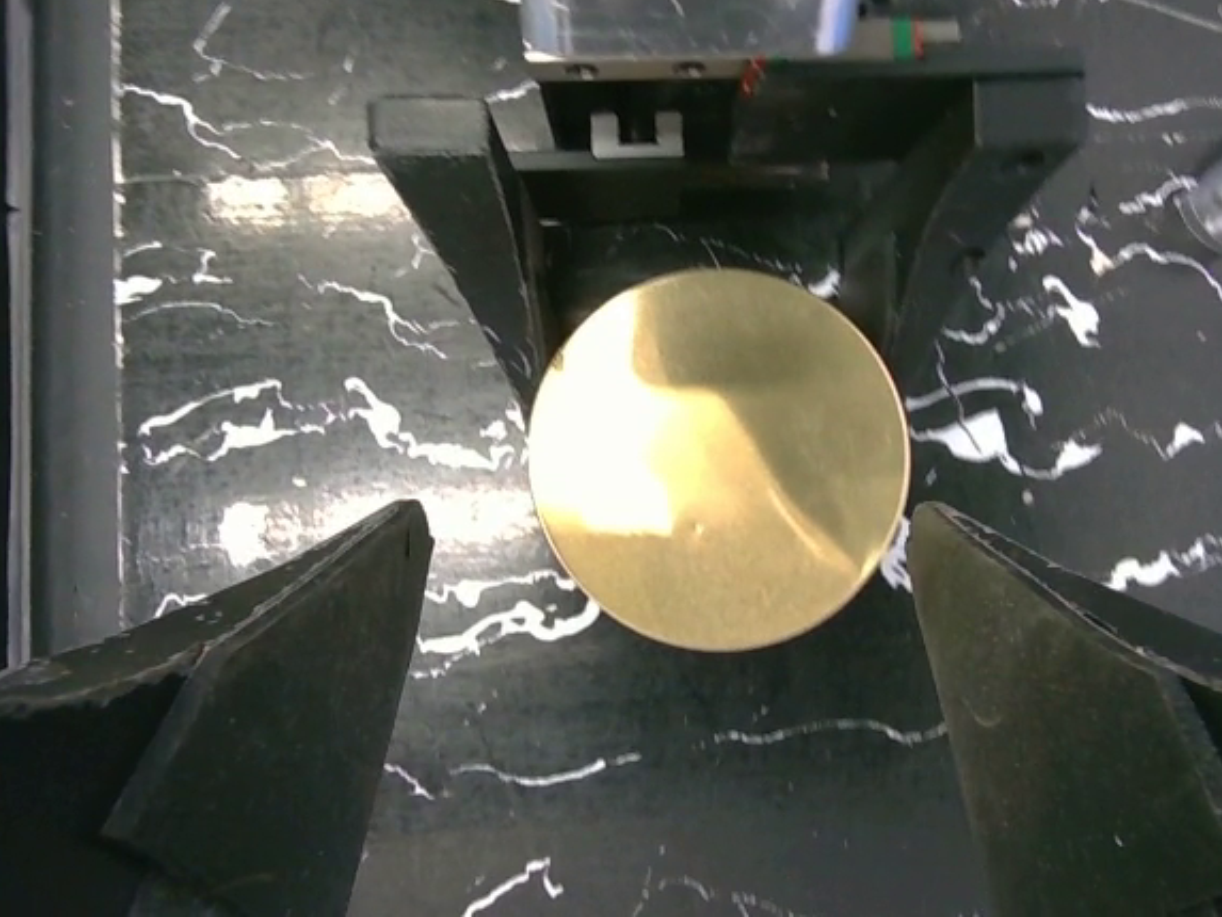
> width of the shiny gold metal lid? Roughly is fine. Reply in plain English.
About 8 cm.
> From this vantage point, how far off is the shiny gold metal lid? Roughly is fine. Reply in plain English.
The shiny gold metal lid sits about 18 cm away.
